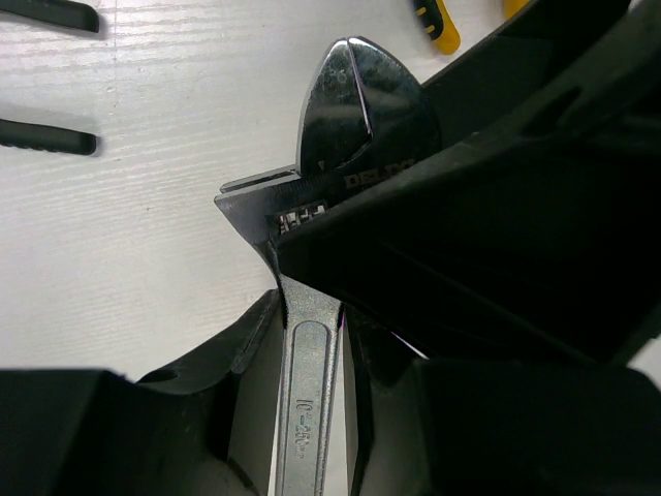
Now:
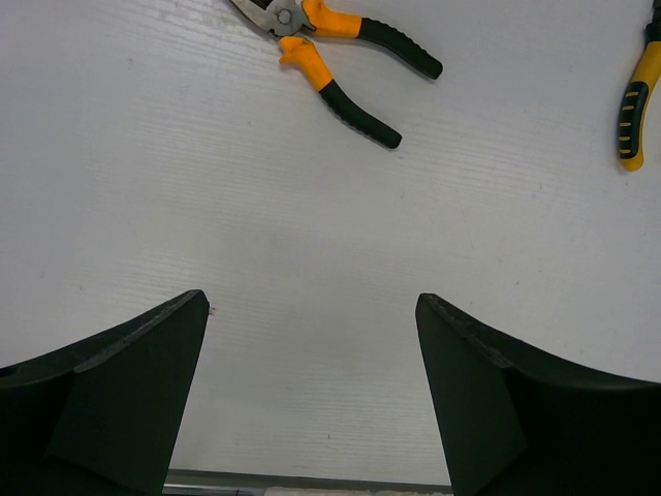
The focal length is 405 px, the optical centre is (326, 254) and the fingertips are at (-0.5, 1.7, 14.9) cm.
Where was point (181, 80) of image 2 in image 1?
out of view
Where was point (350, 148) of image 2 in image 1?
[38, 168]
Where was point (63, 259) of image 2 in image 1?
out of view
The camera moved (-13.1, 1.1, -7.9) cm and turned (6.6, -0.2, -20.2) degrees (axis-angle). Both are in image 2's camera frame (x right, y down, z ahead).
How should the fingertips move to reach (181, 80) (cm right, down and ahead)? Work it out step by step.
Match in image 1: out of view, so can't triangulate
Estimated depth ~ 24.2 cm
Right of the camera ~ -8.8 cm
Down from the camera ~ -10.5 cm
Offset = (right, down, depth) - fingertips = (-8.8, -10.5, 24.2) - (-0.5, 1.7, 14.9) = (-8.3, -12.2, 9.3) cm
Between the fingers? no
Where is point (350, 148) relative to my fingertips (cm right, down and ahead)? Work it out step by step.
Match in image 1: (38, 168)
Lens distortion: small
Without the rotation = (38, 168) rotated by (-6.6, 0.2, 20.2) degrees = (87, 125)
Disparity in x = 87 - 350 = -263 px
Pixels from centre = 87 - 326 = -239 px
Depth = (focal length * move right - pixels from centre * move ahead) / disparity = (405 * (-13.1) - (-239) * (-7.9)) / (-263) = (-5305.5 - 1888.1) / (-263) = -7193.6 / (-263) = 27.4 cm
Right of the camera = (x - centre x) * depth / focal length = (350 - 326) * 27.4 / 405 = 1.6 cm
Down from the camera = (y - centre y) * depth / focal length = (148 - 254) * 27.4 / 405 = -7.2 cm
Offset = (right, down, depth) - fingertips = (1.6, -7.2, 27.4) - (-0.5, 1.7, 14.9) = (2.1, -8.9, 12.5) cm
Between the fingers? no
